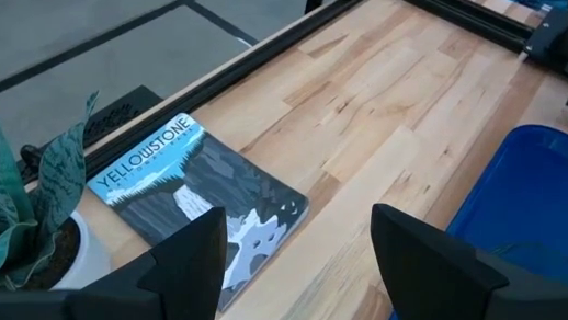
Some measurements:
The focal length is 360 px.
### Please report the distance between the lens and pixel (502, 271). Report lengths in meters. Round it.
Close to 0.07 m.

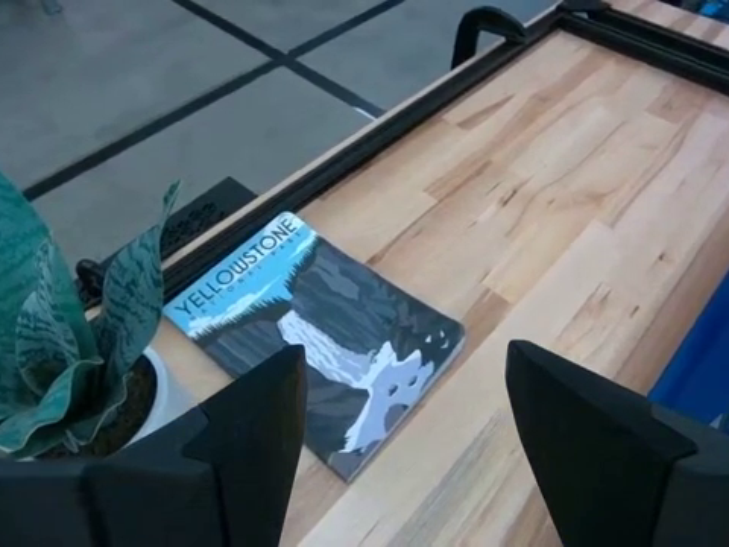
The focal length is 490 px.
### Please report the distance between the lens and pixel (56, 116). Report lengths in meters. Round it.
Close to 2.05 m.

